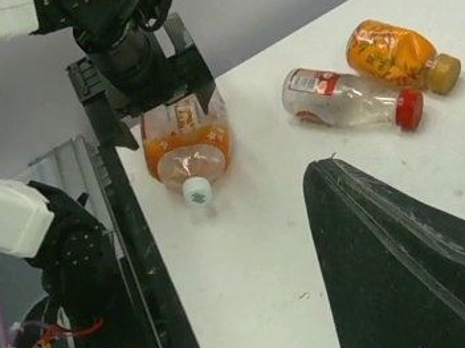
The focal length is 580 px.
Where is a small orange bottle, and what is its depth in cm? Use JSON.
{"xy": [187, 135], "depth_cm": 66.1}
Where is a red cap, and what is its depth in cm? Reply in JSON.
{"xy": [408, 105], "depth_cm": 59.7}
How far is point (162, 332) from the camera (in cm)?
57.3
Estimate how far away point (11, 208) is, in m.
0.507
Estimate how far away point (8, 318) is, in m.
0.669
